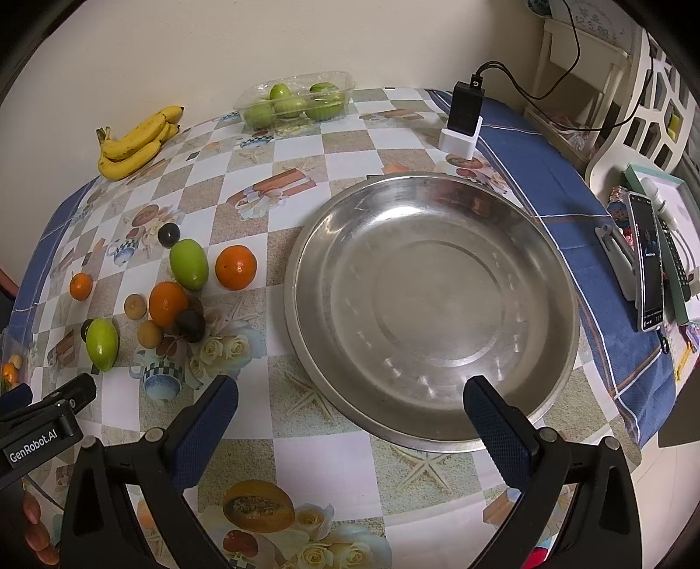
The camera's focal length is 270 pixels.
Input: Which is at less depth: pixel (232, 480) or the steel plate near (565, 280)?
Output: pixel (232, 480)
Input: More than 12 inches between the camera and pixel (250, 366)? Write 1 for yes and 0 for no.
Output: 0
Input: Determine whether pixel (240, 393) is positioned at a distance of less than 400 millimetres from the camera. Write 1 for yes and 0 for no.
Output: 1
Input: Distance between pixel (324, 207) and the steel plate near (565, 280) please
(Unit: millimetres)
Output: 216
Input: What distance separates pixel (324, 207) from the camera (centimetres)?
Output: 21.4
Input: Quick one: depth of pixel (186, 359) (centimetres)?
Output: 19.2
